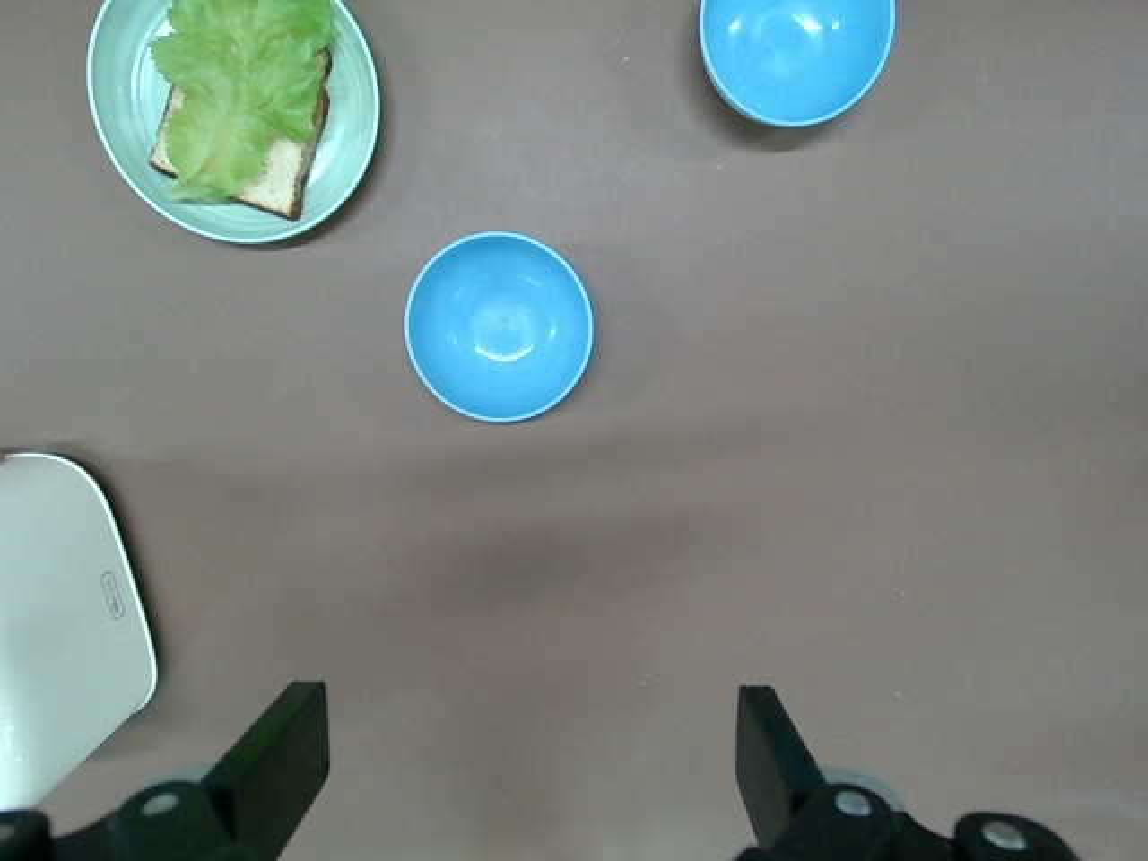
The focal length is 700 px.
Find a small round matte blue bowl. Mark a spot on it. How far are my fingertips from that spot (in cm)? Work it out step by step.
Where the fingertips would meet: pixel (536, 701), depth ≈ 16.4 cm
Small round matte blue bowl: pixel (499, 318), depth ≈ 53.7 cm
Forward = object depth − fingertip depth = 53.7 − 16.4 = 37.3 cm
Right of the fingertips ≈ -5.1 cm
Down from the fingertips ≈ -15.5 cm
Straight-line distance = √(forward² + right² + down²) = √(37.3² + (-5.1)² + (-15.5)²) = 40.7 cm
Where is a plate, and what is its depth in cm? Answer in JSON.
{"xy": [126, 85], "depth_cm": 49.4}
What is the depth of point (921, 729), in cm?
63.2
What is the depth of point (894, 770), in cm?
63.9
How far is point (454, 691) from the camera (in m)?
0.61
